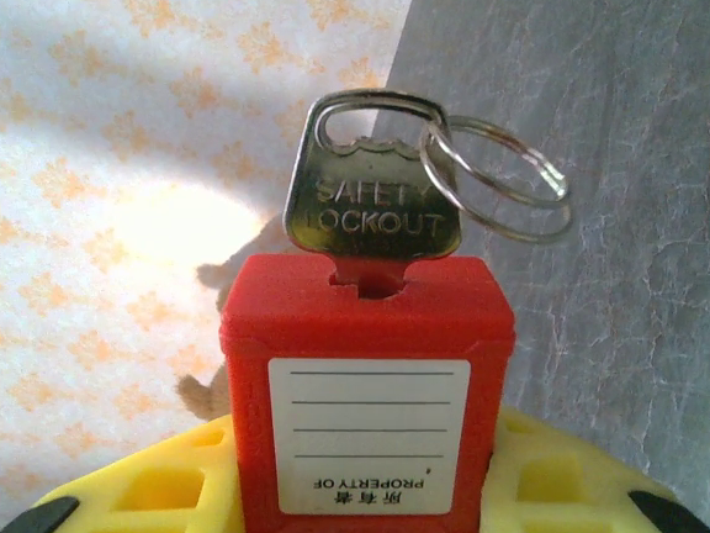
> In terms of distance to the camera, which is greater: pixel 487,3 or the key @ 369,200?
Pixel 487,3, I'd say.
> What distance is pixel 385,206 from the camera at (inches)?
It's 2.4 inches away.
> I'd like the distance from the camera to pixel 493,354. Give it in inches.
Depth: 2.4 inches.
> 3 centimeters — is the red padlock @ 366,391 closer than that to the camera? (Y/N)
N
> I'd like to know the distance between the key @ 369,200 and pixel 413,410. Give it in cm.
Around 2.8 centimeters.
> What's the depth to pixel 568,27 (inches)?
Roughly 11.6 inches.
